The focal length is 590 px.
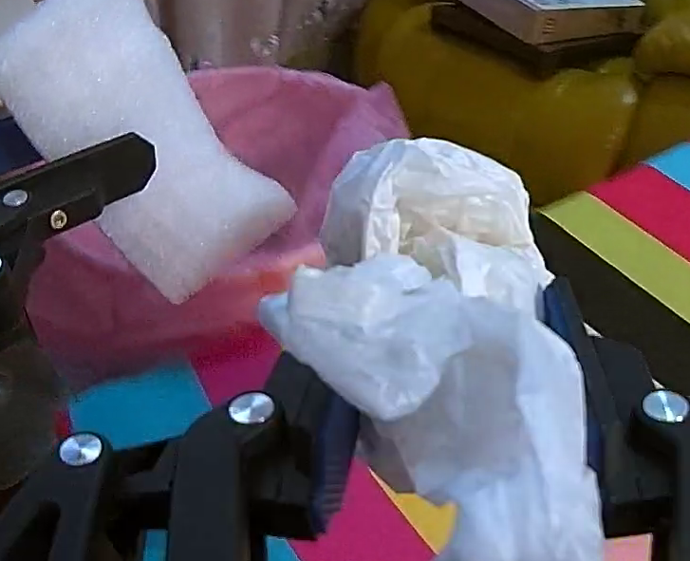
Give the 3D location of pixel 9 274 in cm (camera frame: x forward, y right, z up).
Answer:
(11.5, -7.5, -0.3)

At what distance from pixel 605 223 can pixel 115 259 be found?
276mm

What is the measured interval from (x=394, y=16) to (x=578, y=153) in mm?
557

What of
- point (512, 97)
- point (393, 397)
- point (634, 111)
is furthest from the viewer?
point (512, 97)

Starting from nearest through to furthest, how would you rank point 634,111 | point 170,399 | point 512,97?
point 170,399
point 634,111
point 512,97

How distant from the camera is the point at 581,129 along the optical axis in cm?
89.8

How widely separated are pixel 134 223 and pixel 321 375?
0.397ft

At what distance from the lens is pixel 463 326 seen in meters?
0.08

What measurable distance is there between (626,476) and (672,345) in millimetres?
227

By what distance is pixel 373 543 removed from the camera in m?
0.20

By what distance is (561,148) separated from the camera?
3.022ft

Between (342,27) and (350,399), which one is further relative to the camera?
(342,27)

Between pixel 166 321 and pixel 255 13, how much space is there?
3.533ft

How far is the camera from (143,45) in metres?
0.16

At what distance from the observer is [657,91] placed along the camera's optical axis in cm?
84.1

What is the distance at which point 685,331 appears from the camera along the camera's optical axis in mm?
262

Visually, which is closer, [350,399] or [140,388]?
[350,399]

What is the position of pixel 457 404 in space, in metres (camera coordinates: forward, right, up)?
(0.079, 0.015, -0.017)

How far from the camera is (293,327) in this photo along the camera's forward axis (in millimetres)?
87

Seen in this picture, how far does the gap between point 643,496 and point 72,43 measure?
0.17m

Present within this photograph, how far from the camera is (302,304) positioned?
3.49 inches

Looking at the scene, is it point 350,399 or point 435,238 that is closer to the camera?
point 350,399

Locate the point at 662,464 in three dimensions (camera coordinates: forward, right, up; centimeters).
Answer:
(6.8, 4.0, -2.7)
